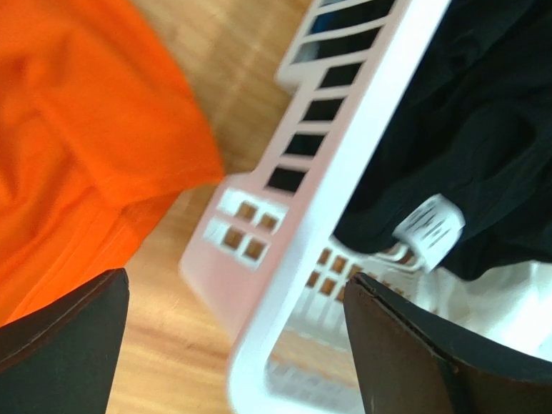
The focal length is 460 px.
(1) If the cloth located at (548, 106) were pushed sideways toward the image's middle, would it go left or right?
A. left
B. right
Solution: A
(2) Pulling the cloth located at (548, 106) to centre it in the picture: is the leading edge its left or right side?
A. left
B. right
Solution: A
